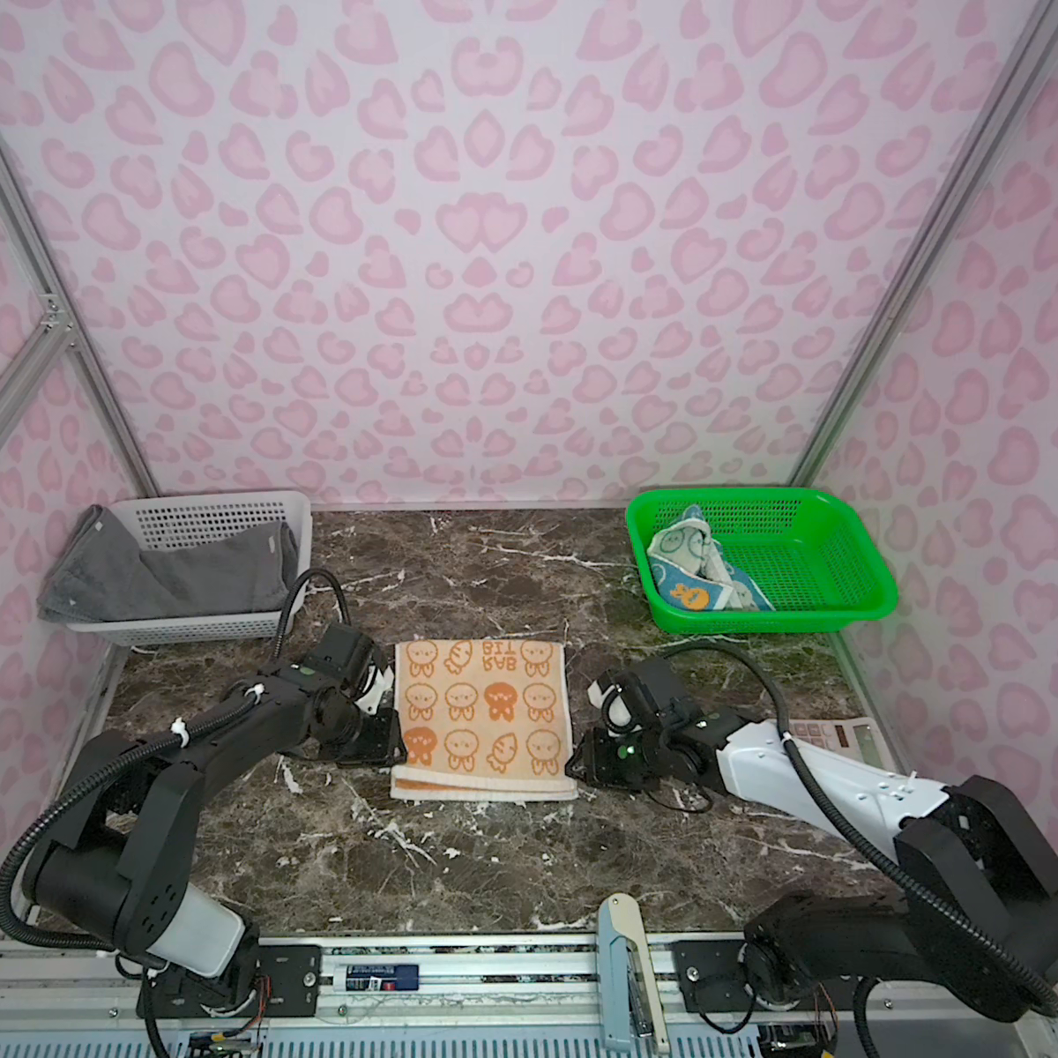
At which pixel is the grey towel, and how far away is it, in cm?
(97, 574), 97.7 cm
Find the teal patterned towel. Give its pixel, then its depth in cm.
(690, 571), 106.2 cm
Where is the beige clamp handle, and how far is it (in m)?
(620, 921), 0.756 m
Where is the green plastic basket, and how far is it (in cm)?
(820, 569), 112.3 cm
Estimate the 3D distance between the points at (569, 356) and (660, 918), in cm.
79.1
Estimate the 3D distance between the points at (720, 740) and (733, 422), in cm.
69.8
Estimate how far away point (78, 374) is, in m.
1.003
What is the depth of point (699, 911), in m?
0.795
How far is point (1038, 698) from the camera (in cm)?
76.9
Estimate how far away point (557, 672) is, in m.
0.993
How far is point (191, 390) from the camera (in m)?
1.078
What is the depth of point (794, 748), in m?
0.565
